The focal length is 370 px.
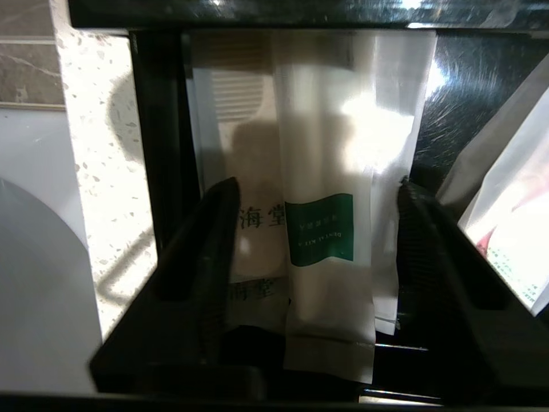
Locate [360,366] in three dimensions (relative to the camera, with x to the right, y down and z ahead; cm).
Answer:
(2.4, 4.4, 10.1)

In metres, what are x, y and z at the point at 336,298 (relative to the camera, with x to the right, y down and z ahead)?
(0.017, 0.025, 0.098)

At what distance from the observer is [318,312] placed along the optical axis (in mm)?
99

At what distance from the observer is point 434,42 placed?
0.129m

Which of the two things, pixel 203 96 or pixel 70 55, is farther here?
pixel 70 55

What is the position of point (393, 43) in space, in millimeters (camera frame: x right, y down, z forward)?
(40, -55, 124)

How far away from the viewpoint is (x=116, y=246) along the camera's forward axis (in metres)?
0.201

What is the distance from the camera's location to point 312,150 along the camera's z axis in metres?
0.083

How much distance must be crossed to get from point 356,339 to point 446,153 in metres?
0.088

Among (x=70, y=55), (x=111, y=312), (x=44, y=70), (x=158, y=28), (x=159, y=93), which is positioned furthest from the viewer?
(x=44, y=70)

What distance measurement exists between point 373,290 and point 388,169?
0.041 meters

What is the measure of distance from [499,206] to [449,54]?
0.058 meters

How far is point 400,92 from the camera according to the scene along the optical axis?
0.133 m

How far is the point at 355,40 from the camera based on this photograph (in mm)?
76

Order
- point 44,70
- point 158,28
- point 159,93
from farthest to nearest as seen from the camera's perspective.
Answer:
1. point 44,70
2. point 159,93
3. point 158,28

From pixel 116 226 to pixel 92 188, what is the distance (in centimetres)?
2.3

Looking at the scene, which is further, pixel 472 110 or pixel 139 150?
pixel 139 150

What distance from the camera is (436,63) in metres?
0.134

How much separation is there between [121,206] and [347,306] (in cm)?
13.7

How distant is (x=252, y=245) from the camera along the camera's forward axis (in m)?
0.116

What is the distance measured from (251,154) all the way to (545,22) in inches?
2.81

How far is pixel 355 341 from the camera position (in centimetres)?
10.2

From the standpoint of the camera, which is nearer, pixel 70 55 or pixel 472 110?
pixel 472 110
